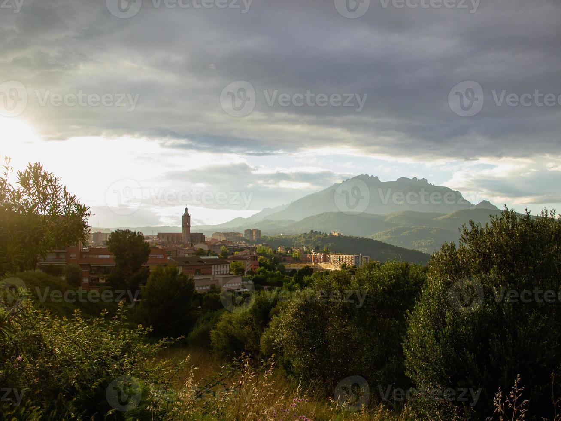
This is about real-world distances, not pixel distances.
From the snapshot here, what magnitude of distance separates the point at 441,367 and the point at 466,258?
14.3 ft

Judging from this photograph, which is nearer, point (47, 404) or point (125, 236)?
point (47, 404)

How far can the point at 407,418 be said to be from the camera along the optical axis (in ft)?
30.2

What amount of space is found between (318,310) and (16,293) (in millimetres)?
13594

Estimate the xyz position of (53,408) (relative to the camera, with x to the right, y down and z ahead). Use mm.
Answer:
(-2773, 2420, 4449)

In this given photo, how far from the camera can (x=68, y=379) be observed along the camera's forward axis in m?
4.82

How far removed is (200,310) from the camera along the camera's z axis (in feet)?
122

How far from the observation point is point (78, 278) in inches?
1734

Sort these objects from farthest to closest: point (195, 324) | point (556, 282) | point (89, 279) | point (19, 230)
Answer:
point (89, 279) > point (195, 324) > point (556, 282) > point (19, 230)

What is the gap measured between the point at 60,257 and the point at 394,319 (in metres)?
47.0

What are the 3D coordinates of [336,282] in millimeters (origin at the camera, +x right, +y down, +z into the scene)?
(2610, 3371, 17587)

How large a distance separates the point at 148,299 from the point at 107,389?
95.5 feet

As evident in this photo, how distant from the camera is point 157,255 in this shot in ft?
192

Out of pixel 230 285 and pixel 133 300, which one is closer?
pixel 133 300

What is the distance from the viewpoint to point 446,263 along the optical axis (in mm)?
12366

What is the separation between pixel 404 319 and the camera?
15.4 m

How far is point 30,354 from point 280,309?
16.4 meters

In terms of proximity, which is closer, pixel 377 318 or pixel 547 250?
pixel 547 250

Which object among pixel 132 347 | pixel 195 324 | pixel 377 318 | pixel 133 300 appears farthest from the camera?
pixel 133 300

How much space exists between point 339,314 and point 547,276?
7.82 meters

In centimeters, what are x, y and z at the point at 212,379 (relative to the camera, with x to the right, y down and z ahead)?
(-113, 279, 611)

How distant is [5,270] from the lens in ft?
14.1

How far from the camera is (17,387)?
4.30 meters
